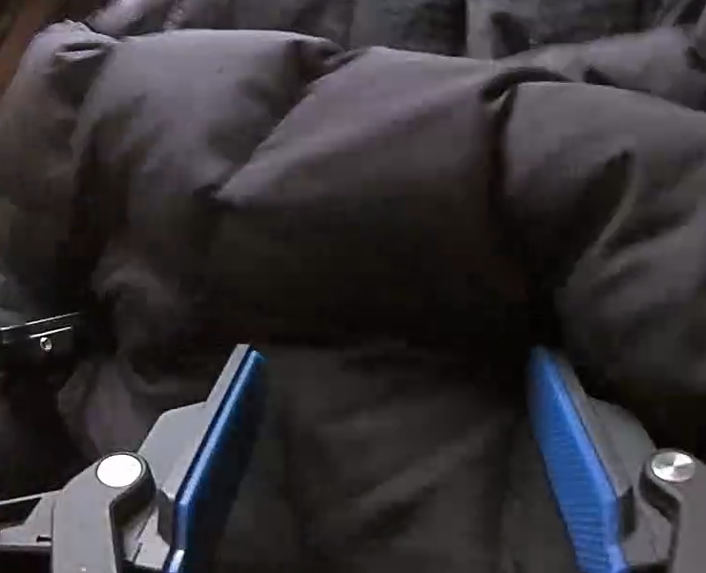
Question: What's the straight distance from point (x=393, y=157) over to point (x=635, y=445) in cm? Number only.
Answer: 7.2

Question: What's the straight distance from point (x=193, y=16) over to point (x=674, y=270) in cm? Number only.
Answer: 26.2

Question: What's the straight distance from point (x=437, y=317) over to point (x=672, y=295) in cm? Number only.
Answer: 5.1

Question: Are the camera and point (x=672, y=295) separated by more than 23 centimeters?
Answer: no

